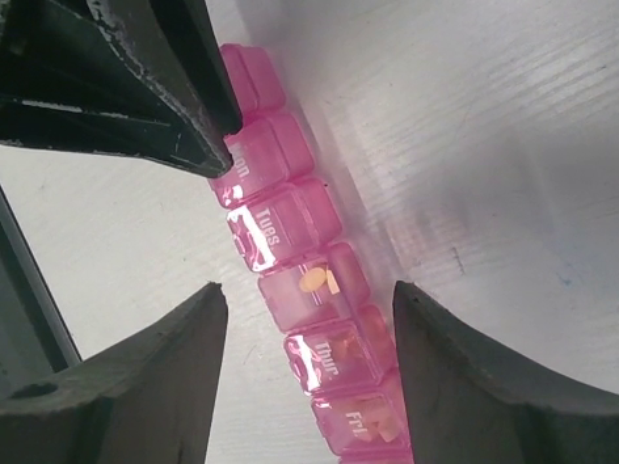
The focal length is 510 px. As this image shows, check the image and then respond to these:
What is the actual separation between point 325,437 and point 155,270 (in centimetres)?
12.9

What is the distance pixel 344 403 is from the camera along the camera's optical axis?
210mm

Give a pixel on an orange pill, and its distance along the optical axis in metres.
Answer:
[312, 282], 0.205 metres

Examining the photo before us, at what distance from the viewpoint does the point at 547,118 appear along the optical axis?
0.162 metres

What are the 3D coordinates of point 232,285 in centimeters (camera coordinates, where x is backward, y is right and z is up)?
(-25.3, -3.8, -2.6)

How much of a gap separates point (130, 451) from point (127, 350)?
0.024 metres

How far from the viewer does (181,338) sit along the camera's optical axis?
0.330 ft

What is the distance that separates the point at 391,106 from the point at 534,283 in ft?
0.267

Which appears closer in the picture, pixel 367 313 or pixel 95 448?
pixel 95 448

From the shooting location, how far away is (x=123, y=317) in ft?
1.007

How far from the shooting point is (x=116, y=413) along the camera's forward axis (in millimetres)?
68

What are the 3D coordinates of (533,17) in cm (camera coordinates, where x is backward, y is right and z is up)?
(-15.7, 6.9, 6.6)

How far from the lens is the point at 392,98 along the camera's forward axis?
18.7 centimetres

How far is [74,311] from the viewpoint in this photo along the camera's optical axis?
0.333 m

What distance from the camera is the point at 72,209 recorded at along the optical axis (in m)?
0.305

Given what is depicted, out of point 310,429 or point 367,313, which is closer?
point 367,313

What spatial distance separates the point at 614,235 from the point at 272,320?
0.149 metres

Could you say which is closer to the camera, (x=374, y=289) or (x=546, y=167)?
(x=546, y=167)
